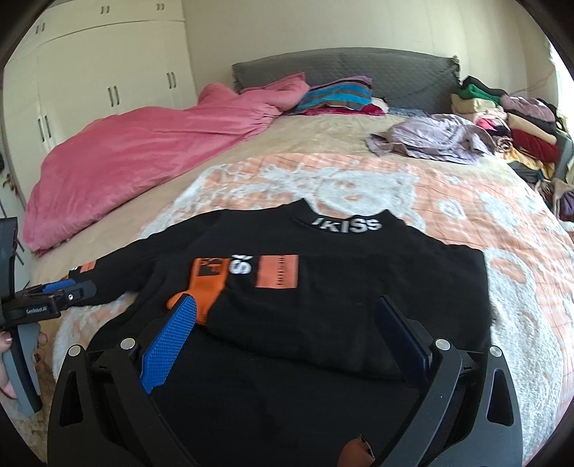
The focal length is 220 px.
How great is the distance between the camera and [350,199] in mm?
365

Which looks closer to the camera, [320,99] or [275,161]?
[275,161]

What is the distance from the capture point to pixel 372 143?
0.65 meters

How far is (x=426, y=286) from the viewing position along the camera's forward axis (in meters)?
0.19

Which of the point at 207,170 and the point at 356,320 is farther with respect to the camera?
the point at 207,170

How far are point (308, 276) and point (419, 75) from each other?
6.473 feet

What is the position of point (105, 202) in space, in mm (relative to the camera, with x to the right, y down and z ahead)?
(-534, -99, 489)

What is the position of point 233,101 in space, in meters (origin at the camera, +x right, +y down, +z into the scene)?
(-0.296, -0.776, 1.073)

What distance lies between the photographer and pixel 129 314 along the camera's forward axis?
0.19 m

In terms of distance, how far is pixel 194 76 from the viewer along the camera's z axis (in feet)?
6.74

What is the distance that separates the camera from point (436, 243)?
23.3 cm

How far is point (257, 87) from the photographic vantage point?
1.77 m

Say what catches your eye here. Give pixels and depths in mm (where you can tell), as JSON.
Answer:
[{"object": "patterned blanket", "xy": [484, 201]}, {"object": "black sweater", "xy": [323, 316], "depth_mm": 187}]

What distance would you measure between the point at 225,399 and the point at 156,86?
2695 mm

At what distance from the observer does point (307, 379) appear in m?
0.14

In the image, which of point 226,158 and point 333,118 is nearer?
point 226,158

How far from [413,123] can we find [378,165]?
30.3 centimetres
